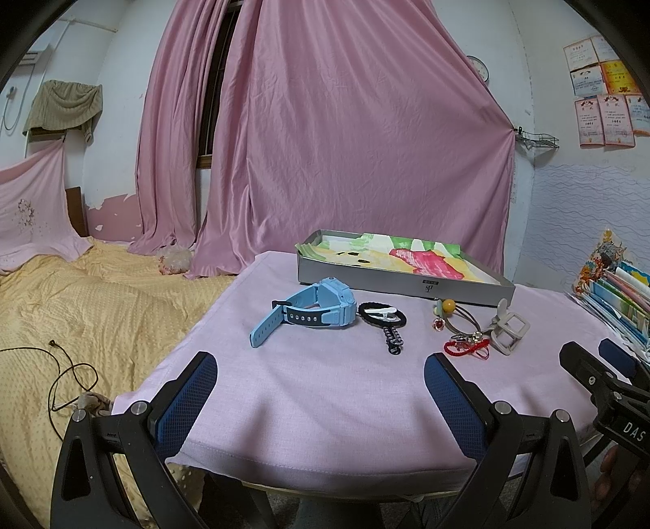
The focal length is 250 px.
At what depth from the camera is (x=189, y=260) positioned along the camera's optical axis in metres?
1.138

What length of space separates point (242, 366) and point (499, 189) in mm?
1406

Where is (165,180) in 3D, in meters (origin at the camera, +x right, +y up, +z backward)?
(-0.984, 0.649, -1.257)

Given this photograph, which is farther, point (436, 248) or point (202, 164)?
point (202, 164)

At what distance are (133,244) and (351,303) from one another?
1758mm

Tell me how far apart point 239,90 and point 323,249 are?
1.048m

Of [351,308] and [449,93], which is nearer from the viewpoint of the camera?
[351,308]

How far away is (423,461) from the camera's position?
4.50 inches

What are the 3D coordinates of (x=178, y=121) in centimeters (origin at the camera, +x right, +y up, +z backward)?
(-80.3, 91.3, -101.7)

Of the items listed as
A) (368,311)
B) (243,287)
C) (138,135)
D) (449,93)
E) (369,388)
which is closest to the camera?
(369,388)

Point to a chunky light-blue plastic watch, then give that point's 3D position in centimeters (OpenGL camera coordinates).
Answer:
(315, 312), at (-0.5, -2.7, -23.5)

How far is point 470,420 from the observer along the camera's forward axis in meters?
0.064

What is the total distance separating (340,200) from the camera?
3.562 ft

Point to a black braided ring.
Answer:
[382,316]

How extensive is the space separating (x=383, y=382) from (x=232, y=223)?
3.234 feet

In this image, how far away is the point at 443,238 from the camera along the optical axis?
1.101 m

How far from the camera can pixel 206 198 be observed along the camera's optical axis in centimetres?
130.3

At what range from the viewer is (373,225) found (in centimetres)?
111.9

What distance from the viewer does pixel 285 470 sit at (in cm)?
11.2
